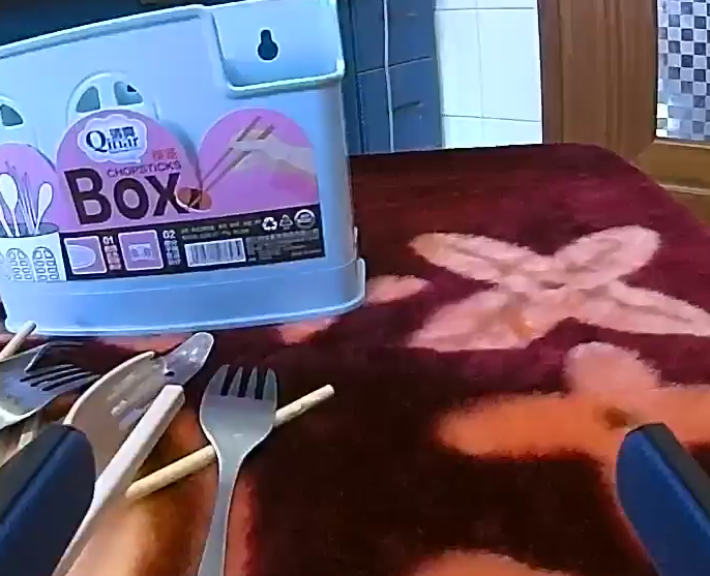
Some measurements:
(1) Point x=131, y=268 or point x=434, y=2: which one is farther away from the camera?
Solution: point x=434, y=2
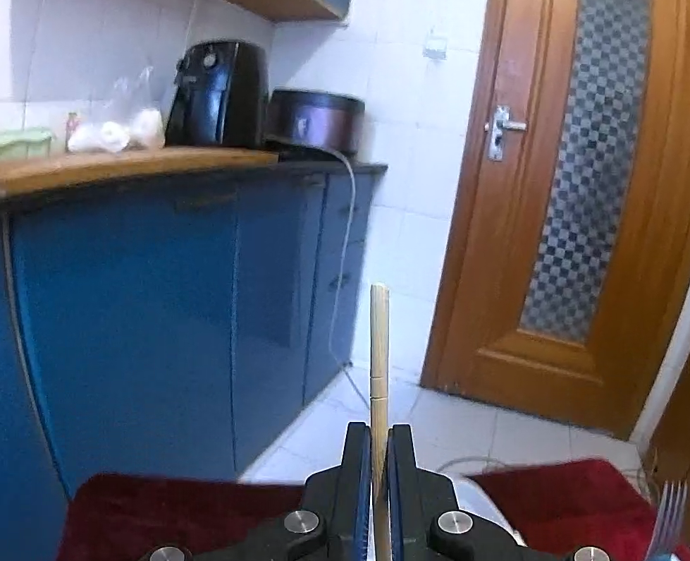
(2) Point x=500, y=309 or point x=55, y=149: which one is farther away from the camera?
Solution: point x=500, y=309
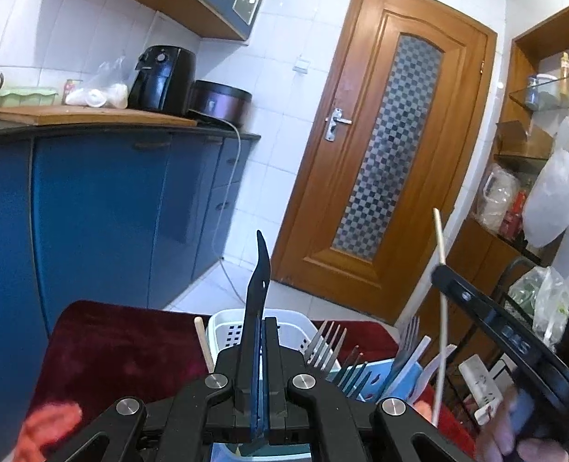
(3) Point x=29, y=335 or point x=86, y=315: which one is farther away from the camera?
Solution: point x=29, y=335
